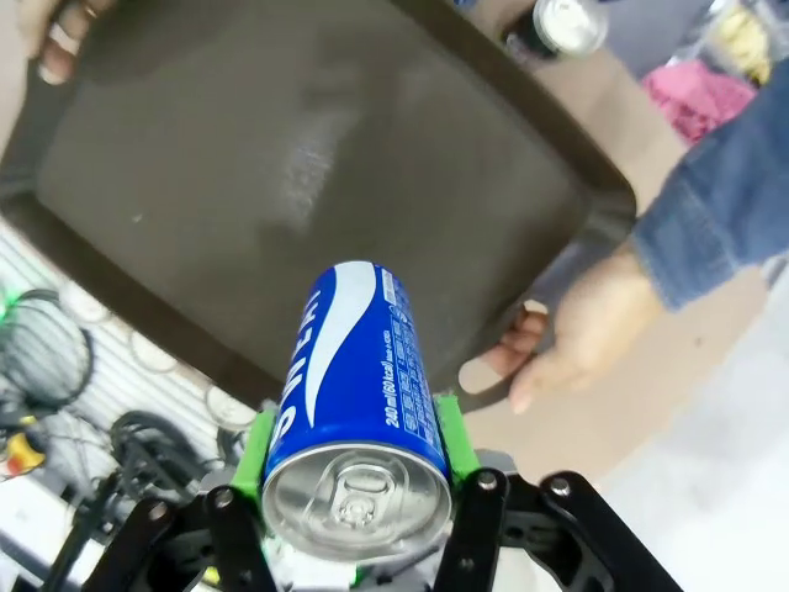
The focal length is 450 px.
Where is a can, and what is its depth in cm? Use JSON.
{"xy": [358, 469], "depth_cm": 10.4}
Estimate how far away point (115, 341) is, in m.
0.642
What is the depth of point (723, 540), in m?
1.028
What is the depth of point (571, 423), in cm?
55.4
